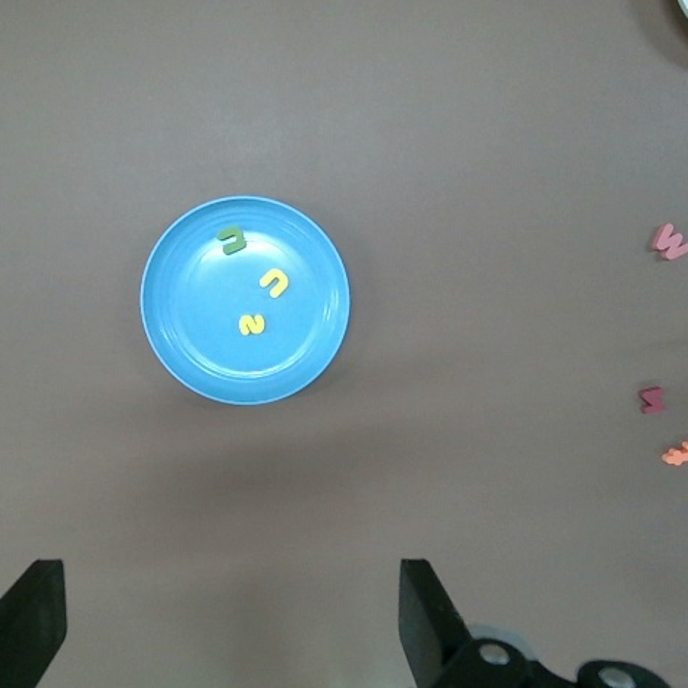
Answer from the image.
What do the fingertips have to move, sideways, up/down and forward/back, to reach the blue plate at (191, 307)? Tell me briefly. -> Head 0.067 m left, 0.076 m up and 0.398 m forward.
